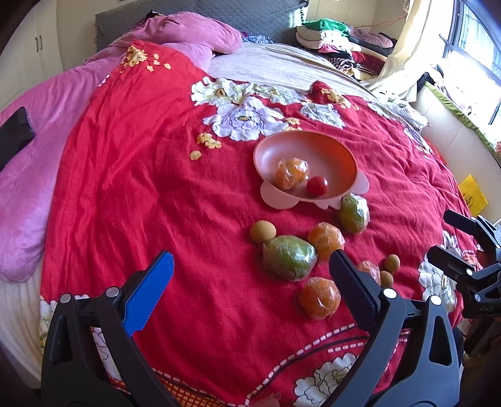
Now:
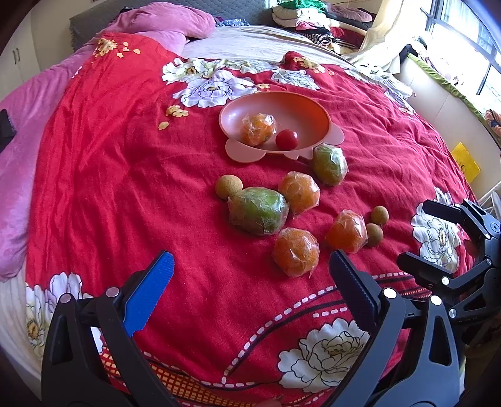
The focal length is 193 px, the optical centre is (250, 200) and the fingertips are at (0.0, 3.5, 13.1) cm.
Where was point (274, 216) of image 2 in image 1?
[305, 266]
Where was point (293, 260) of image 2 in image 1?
[319, 307]
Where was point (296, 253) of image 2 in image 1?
[322, 301]
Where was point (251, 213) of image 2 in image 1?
[286, 263]
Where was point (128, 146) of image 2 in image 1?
[158, 172]
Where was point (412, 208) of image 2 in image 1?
[421, 256]
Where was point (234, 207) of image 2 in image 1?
[269, 255]
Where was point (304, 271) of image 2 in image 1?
[326, 315]
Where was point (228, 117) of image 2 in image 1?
[262, 156]
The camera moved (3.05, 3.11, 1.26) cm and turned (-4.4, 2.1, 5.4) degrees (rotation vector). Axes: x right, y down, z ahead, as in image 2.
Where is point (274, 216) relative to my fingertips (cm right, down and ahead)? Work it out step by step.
In image 1: (305, 266)
Lens distortion: too large to triangulate
Depth ≈ 16.2 cm
Right of the camera = (x - centre x) · depth / focal length = (274 - 250) · 16.2 / 193 = 2.0 cm
Down from the camera = (y - centre y) · depth / focal length = (216 - 200) · 16.2 / 193 = 1.3 cm
Offset = (right, down, depth) - fingertips = (2.0, 1.3, 16.2) - (0.0, 3.5, 13.1) = (2.0, -2.2, 3.1) cm
Would the fingertips close on that exact spot? no
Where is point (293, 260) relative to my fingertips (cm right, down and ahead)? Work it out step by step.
In image 1: (319, 307)
Lens distortion: too large to triangulate
Depth ≈ 14.0 cm
Right of the camera ≈ 3.3 cm
Down from the camera ≈ 4.6 cm
Offset = (right, down, depth) - fingertips = (3.3, 4.6, 14.0) - (0.0, 3.5, 13.1) = (3.3, 1.1, 0.9) cm
Would the fingertips close on that exact spot? maybe
